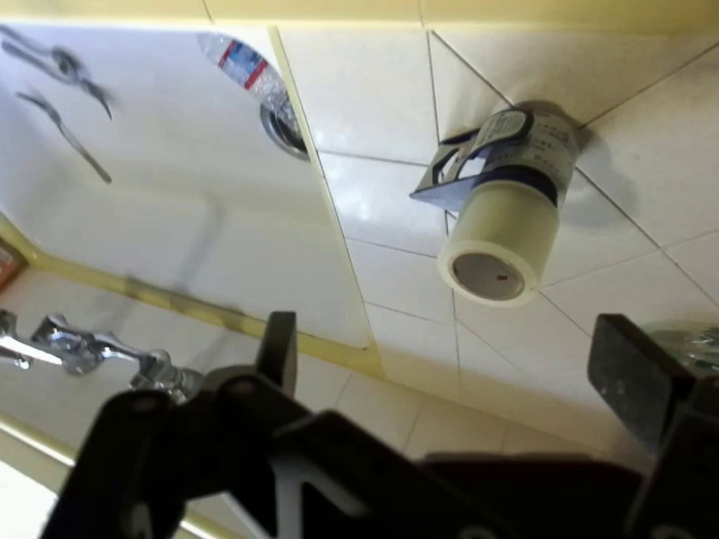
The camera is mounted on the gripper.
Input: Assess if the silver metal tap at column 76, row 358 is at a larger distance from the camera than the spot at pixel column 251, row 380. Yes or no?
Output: yes
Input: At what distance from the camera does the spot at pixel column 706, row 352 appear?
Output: 42.0 centimeters
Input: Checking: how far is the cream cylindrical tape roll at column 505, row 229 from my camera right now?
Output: 30.0 centimeters
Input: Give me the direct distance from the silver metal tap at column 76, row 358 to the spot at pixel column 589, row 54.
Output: 79.2 centimeters
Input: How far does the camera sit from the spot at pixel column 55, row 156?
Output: 102.7 centimeters
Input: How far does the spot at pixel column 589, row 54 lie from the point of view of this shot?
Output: 30.3 centimeters
